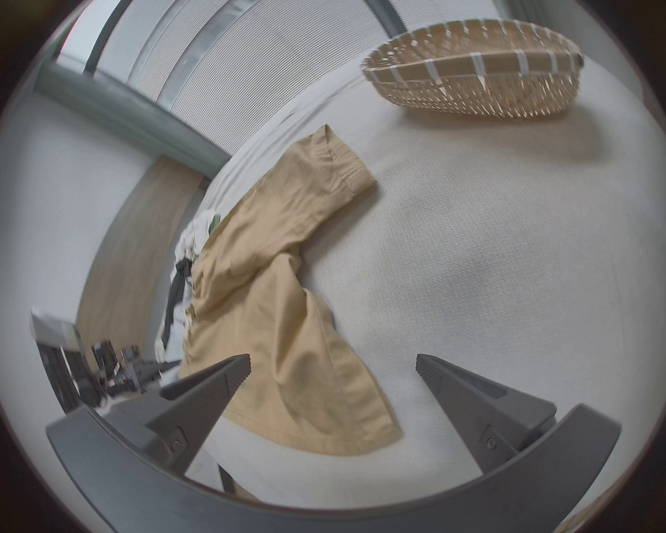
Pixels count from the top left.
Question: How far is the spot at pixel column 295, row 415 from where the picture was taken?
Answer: 128 millimeters.

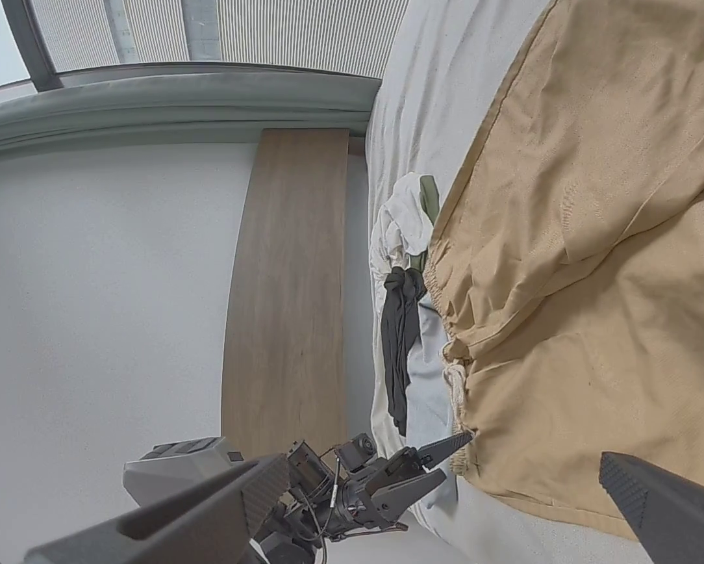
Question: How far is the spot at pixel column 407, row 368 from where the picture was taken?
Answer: 574 millimeters.

